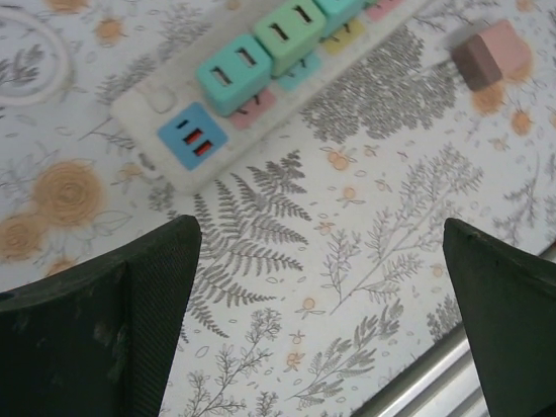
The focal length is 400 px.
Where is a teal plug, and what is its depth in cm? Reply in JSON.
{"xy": [290, 32], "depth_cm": 22.9}
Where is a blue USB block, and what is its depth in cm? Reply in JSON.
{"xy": [236, 73], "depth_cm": 22.2}
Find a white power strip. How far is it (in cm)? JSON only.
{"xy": [171, 90], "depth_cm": 25.9}
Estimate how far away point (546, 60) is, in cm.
34.7
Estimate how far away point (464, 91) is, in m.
0.33
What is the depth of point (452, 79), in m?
0.33
